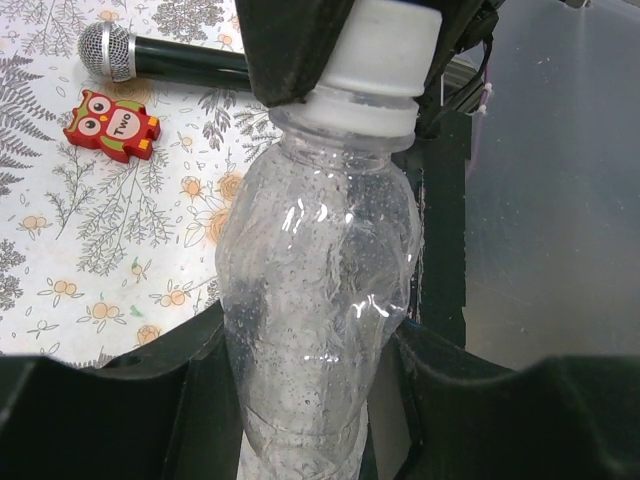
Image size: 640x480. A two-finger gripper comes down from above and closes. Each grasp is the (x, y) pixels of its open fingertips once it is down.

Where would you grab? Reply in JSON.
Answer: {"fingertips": [[68, 115], [163, 148]]}

